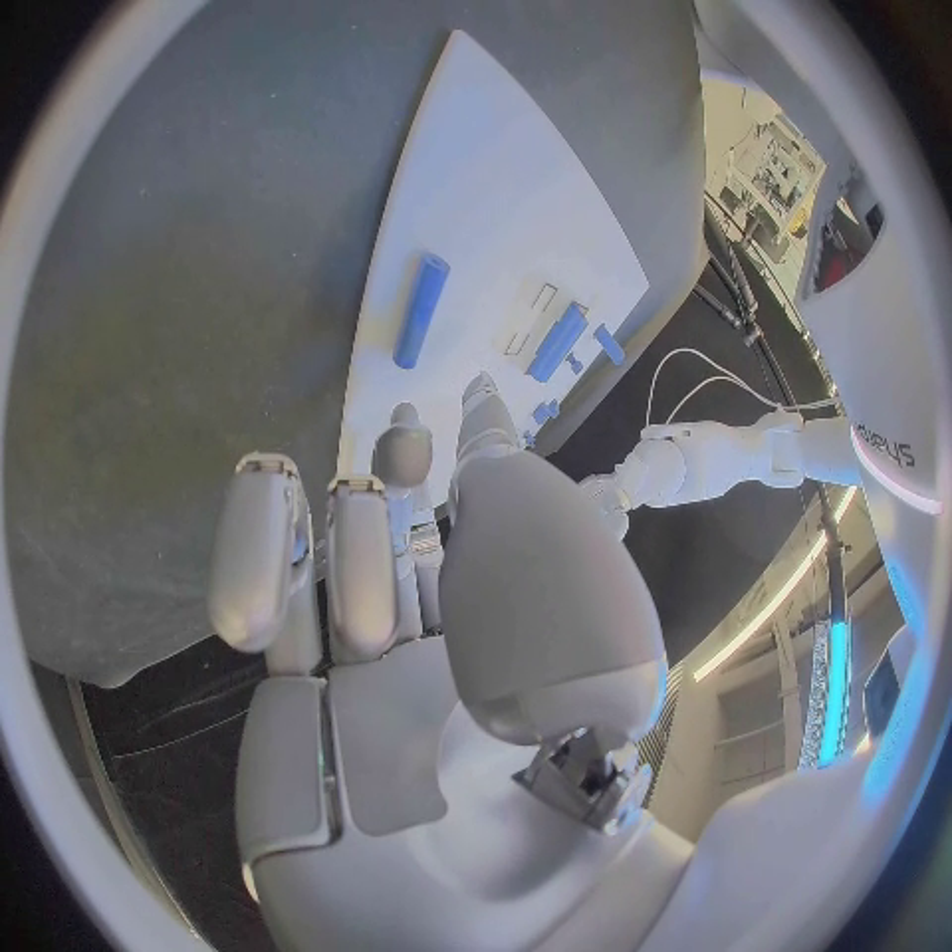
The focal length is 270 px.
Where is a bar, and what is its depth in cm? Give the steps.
Pixel: (419, 310)
Endpoints: (406, 367), (437, 256)
Size in pixels = √((437 − 406)² + (367 − 256)²) = 115 px
Actual size ≈ 4.9 cm
Distance = focal length × actual size / size in pixels = 270 × 4.9 / 115 = 11.5 cm
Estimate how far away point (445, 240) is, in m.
0.11
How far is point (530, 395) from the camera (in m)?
0.32
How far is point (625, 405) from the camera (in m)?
0.72
